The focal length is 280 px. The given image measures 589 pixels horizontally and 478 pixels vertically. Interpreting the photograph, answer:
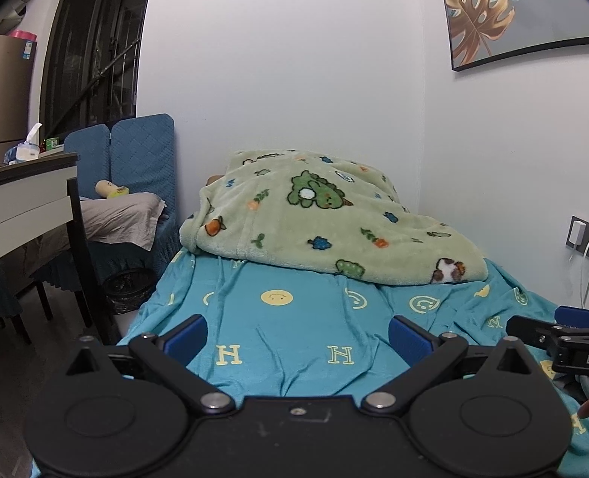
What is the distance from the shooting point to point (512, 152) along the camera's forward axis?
2.173ft

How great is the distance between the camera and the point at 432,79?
107.0cm

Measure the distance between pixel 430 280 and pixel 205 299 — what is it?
1.699 ft

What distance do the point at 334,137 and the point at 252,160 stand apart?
41.9cm

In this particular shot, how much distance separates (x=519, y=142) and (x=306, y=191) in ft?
2.322

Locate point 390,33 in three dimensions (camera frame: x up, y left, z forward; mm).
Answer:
(1028, -467, 1050)

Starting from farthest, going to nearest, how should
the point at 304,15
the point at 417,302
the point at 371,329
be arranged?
the point at 304,15 > the point at 417,302 > the point at 371,329

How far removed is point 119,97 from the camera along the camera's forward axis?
3.775ft

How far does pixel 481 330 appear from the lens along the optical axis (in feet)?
1.422

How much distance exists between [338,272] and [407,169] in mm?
884

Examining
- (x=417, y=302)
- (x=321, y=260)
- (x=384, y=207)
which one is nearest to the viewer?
(x=417, y=302)

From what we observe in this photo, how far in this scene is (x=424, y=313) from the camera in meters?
0.524

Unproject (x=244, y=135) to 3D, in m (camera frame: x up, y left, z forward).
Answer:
(0.467, 0.226, 1.194)

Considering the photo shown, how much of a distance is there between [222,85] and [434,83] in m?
0.989

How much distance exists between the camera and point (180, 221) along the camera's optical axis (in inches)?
50.48

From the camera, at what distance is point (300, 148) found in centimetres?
122.7

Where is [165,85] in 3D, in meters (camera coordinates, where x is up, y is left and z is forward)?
(0.739, 0.614, 1.091)

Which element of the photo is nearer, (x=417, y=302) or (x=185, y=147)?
(x=417, y=302)

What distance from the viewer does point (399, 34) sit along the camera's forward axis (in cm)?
105.1

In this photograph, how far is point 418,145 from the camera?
4.077 ft

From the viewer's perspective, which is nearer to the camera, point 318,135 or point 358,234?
point 358,234

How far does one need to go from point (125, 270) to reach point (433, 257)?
1.023 meters

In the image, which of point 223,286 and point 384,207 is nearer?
point 223,286
